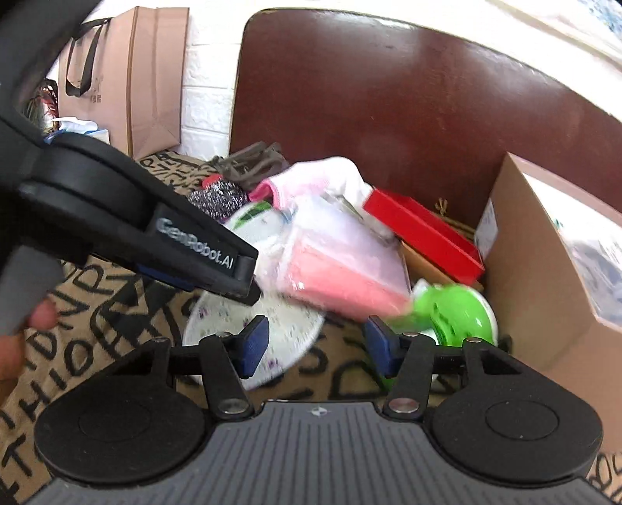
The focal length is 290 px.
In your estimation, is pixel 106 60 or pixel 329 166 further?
pixel 106 60

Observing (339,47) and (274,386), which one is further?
(339,47)

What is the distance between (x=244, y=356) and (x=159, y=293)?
0.438ft

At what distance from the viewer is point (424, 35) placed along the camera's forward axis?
24.3 centimetres

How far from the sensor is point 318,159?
0.369 m

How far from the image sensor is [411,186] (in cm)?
33.8

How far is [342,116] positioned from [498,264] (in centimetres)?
24.6

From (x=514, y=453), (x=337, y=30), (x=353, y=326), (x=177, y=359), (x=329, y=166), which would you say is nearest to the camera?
(x=514, y=453)

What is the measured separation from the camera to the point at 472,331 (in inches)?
5.79

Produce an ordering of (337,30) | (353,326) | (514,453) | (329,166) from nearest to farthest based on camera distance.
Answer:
1. (514,453)
2. (353,326)
3. (329,166)
4. (337,30)

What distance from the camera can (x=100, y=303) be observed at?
16.7 centimetres

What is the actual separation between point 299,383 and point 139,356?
10.4 centimetres

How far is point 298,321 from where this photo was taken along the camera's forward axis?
181 mm

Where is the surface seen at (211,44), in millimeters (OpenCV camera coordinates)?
(-168, -324, 347)

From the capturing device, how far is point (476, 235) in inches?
12.21

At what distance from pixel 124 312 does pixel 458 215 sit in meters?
0.360

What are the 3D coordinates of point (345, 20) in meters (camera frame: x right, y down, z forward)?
(0.031, -0.276, 0.266)

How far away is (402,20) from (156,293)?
1.210 ft

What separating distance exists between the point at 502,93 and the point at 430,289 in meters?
0.244

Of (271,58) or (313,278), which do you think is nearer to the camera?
(313,278)

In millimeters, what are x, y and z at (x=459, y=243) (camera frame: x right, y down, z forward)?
(152, -8, 289)

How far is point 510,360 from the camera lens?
0.228 feet

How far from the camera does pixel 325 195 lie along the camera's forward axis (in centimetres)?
21.5
